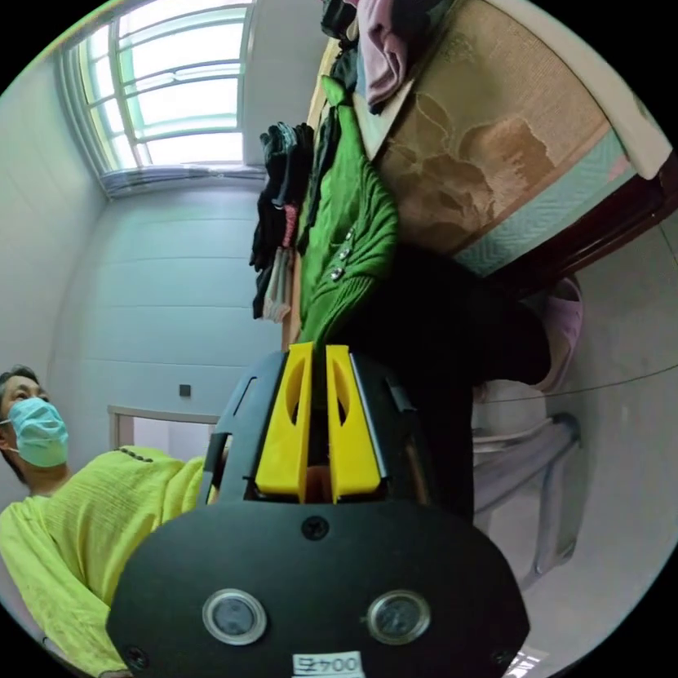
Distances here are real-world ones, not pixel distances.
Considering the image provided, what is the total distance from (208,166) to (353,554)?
3468 mm

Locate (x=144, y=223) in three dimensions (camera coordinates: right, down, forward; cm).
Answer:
(-237.1, -149.3, 198.7)

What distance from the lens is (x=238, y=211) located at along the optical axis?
2388 millimetres

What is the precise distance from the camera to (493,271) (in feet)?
1.011

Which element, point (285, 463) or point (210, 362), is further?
point (210, 362)

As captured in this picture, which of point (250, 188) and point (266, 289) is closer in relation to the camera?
point (266, 289)

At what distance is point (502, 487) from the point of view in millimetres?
274

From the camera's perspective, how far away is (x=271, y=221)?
114.8 centimetres

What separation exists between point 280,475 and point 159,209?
3.484 metres

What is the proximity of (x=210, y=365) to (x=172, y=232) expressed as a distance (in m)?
1.691

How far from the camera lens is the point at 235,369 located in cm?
194.1

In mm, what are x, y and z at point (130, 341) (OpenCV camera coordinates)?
(-2048, -17, 1663)

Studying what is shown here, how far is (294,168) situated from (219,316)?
1611 millimetres

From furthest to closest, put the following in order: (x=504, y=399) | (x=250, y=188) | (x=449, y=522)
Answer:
(x=250, y=188) > (x=504, y=399) > (x=449, y=522)

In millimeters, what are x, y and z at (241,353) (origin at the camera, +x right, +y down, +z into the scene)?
(-909, 127, 1993)

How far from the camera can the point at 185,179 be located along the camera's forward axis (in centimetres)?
214.0

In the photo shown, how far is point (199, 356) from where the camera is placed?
1.860 m

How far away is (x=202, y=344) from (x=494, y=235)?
2222 mm

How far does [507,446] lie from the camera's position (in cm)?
37.2

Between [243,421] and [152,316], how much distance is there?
251.6 cm

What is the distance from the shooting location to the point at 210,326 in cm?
196.4

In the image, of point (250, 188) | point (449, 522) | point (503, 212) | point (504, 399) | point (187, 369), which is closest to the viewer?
point (449, 522)

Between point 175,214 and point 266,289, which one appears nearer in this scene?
point 266,289
